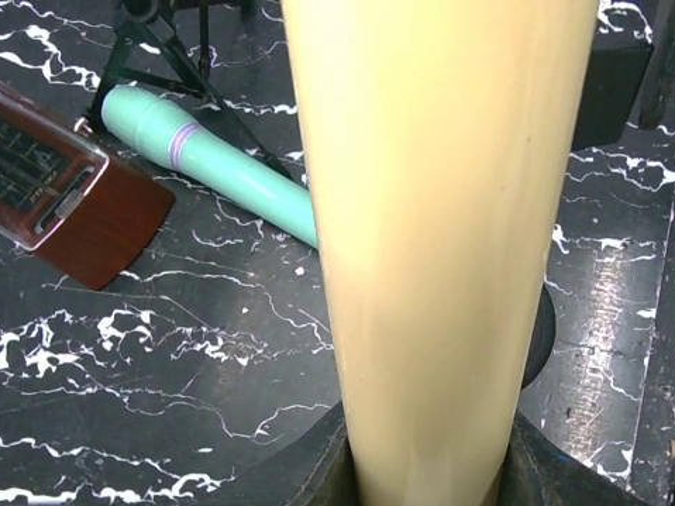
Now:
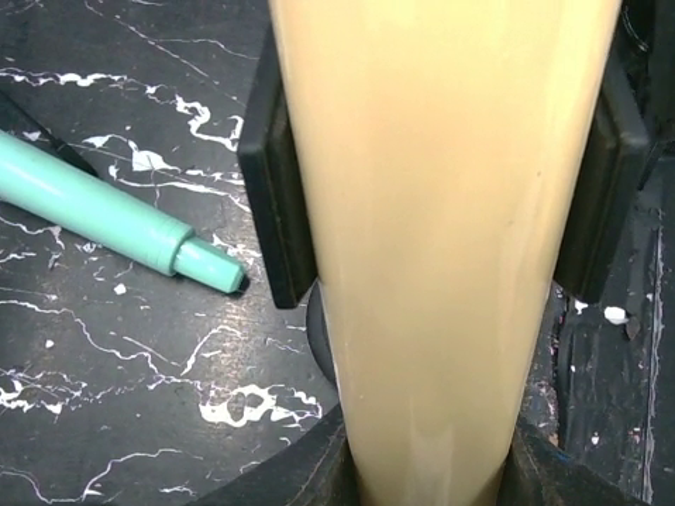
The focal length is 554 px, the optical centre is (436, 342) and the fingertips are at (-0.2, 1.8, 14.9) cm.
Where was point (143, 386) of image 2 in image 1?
[308, 351]
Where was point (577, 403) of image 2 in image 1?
out of view
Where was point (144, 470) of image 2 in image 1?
[302, 419]
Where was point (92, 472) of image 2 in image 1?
[263, 416]
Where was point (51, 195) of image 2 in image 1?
[259, 192]
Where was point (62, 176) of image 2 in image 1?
[268, 178]
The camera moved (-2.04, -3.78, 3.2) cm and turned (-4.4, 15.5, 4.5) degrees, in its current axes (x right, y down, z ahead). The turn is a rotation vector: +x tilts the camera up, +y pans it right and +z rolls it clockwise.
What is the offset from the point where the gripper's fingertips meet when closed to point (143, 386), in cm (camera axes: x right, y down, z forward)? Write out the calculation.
Same point in image 1: (308, 351)
Lens distortion: small
Corrected for the turn = (308, 351) rotated by (4.4, -15.5, -4.5) degrees = (134, 324)
Disparity in y = 324 - 386 = -62 px
Pixels from centre = 324 - 342 = -18 px
Depth = (focal length * move down - pixels from centre * move ahead) / disparity = (554 * (-3.78) - (-18) * 3.2) / (-62) = (-2094.12 - (-57.6)) / (-62) = -2036.52 / (-62) = 32.8 cm
Right of the camera ≈ -17.6 cm
Down from the camera ≈ 2.6 cm
From the fingertips = (right, down, depth) - fingertips = (-17.6, 2.6, 32.8) - (-0.2, 1.8, 14.9) = (-17.4, 0.8, 17.9) cm
Would the fingertips close on that exact spot? no
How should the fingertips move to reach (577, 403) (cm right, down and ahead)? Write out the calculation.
Same point in image 1: out of view, so can't triangulate
Estimated depth ≈ 38.8 cm
Right of the camera = (x - centre x) * depth / focal length = (577 - 436) * 38.8 / 554 = 9.9 cm
Down from the camera = (y - centre y) * depth / focal length = (403 - 342) * 38.8 / 554 = 4.3 cm
From the fingertips = (right, down, depth) - fingertips = (9.9, 4.3, 38.8) - (-0.2, 1.8, 14.9) = (10.1, 2.5, 23.9) cm
Would the fingertips close on that exact spot? no
